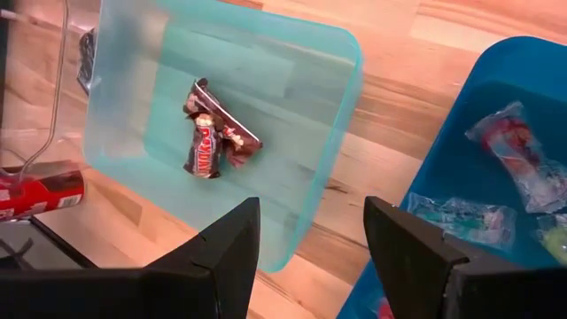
Input: Left or right of the gripper: the shared candy bag at (500, 132)?
Output: right
Input: Left or right of the gripper: the red wrapper at (241, 144)?
Output: left
Input: Tell me the distance from the viewpoint to the shared candy bag at (500, 132). Use meters. Digits only.
Output: 0.203
Input: How far into the scene is the red wrapper at (241, 144), counting from the camera? Use meters. Digits only.
Output: 0.274
